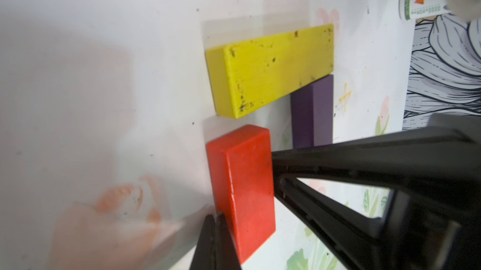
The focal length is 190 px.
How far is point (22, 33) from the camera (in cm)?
5.0
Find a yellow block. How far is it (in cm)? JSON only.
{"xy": [257, 69], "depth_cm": 8.2}
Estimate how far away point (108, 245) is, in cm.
7.2
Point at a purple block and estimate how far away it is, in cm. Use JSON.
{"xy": [311, 100], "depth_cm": 11.5}
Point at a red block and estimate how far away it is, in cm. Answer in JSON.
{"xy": [240, 152], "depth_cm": 8.3}
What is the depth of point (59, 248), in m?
0.063
